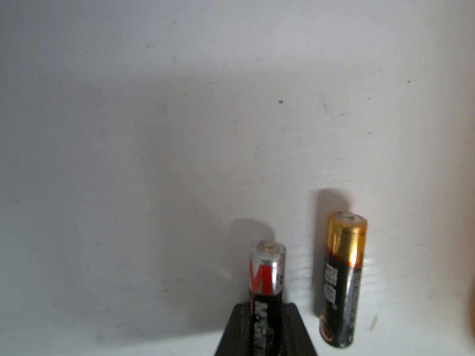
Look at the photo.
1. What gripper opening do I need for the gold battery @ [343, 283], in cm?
~1.3 cm
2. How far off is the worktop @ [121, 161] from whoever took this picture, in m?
~0.077 m
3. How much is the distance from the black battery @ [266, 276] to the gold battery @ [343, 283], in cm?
~2.9 cm
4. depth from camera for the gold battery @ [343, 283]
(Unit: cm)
~8.3 cm
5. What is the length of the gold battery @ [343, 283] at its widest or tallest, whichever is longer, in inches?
~2.0 in
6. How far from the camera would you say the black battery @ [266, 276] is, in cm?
~7.8 cm
